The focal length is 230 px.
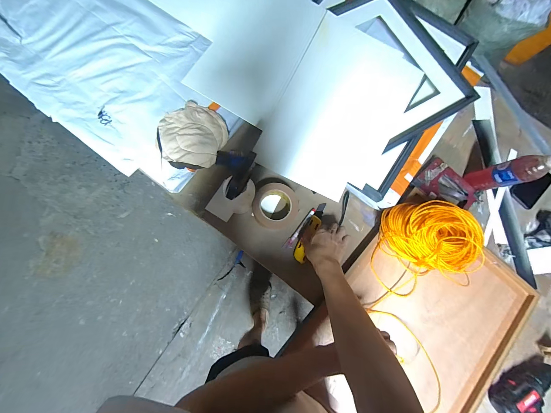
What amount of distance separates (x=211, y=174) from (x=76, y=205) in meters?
1.132

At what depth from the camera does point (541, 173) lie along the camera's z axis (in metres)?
0.530

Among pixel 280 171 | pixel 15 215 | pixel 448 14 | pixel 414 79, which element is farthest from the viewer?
pixel 15 215

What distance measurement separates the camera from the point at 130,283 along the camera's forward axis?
125.4cm

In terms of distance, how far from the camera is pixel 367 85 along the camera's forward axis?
60.2 cm

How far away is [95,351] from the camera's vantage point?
121.6 centimetres

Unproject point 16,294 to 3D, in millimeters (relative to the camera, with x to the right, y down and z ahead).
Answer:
(-1404, 478, 1255)

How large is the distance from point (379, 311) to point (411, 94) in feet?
1.834

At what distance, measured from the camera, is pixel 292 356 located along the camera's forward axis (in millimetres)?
455

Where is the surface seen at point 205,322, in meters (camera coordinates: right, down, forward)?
(-0.376, 0.619, 1.238)

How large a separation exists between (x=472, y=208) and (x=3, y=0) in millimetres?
1398

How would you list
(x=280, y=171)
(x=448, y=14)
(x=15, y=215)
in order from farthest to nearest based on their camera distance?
1. (x=15, y=215)
2. (x=448, y=14)
3. (x=280, y=171)

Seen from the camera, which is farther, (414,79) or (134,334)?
(134,334)

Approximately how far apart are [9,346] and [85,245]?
615 millimetres

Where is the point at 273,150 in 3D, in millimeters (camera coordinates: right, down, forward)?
(-5, -128, 529)

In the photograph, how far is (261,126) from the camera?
0.534m

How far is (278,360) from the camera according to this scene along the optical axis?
446 millimetres

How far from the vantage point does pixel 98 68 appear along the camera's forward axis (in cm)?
58.5

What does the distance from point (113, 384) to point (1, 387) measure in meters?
0.517

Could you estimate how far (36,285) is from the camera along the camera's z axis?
125.0cm

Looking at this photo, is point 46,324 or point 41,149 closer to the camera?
point 46,324

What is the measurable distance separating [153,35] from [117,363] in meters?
1.480

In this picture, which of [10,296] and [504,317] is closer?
[504,317]
